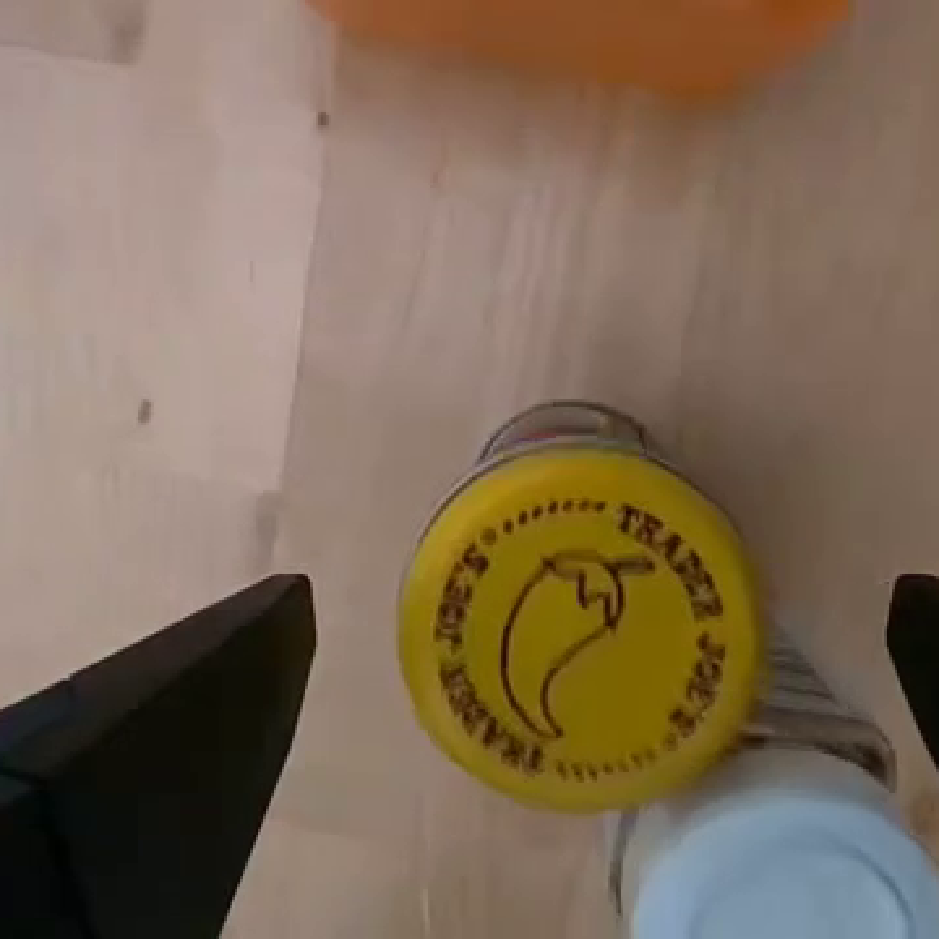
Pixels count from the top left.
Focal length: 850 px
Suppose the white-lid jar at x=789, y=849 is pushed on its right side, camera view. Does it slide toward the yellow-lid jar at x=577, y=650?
yes
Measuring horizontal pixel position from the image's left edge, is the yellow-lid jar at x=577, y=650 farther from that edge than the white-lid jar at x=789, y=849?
no
